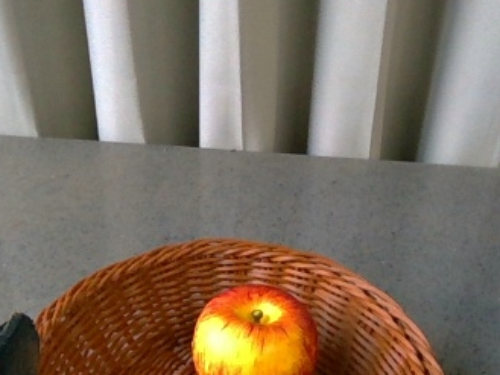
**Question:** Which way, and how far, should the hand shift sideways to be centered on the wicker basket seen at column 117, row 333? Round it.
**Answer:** Left by 8 cm.

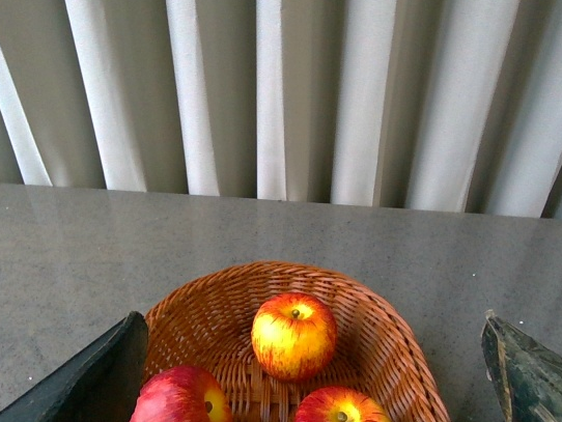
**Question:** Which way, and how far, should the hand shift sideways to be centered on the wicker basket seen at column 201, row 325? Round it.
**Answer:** Left by 8 cm.

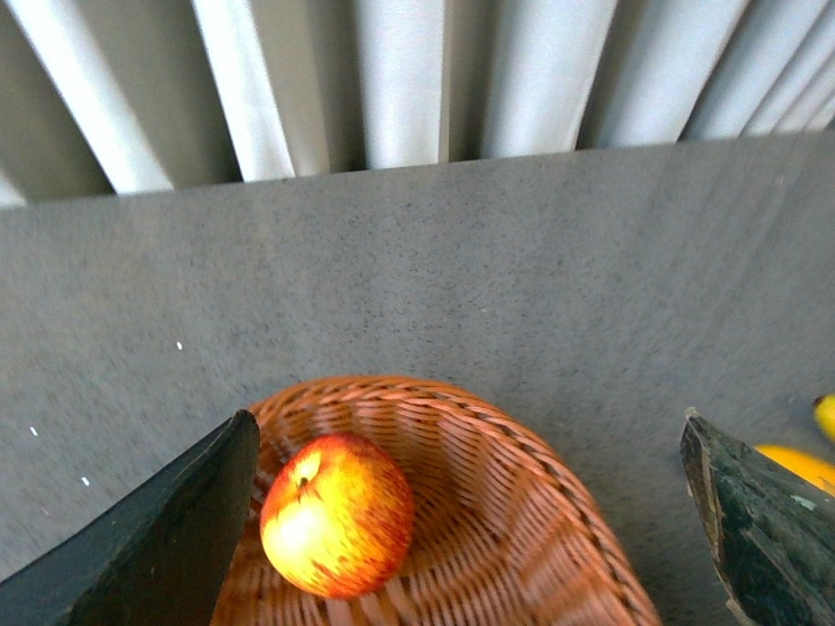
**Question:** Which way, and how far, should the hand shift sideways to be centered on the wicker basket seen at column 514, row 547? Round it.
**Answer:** Right by 4 cm.

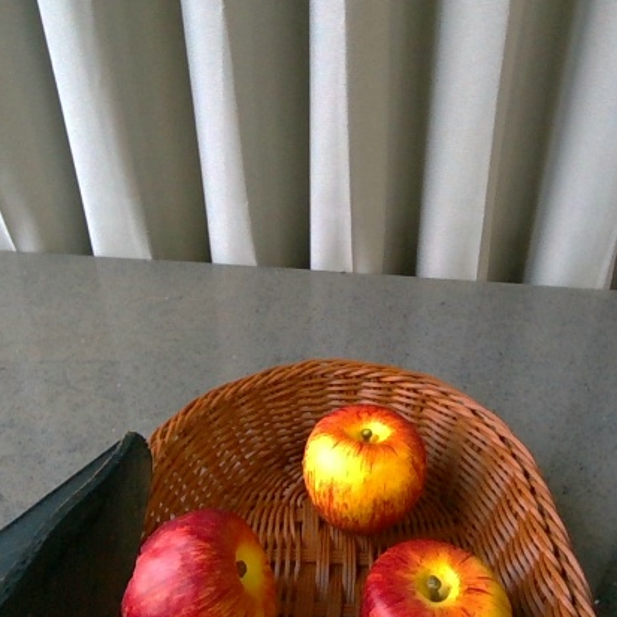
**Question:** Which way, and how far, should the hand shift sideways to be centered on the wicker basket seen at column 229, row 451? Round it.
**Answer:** Left by 8 cm.

